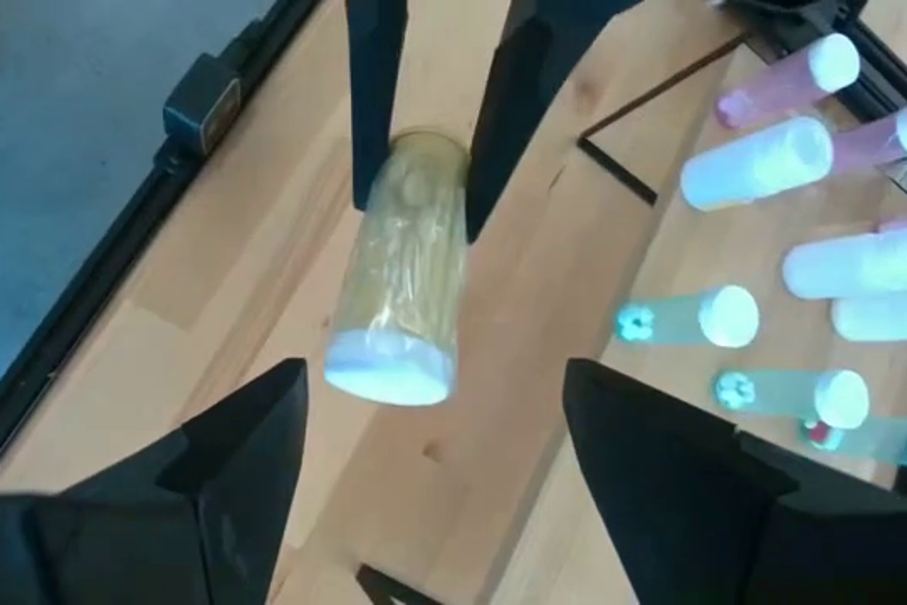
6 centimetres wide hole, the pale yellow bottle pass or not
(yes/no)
yes
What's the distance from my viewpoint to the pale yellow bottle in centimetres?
10.2 centimetres
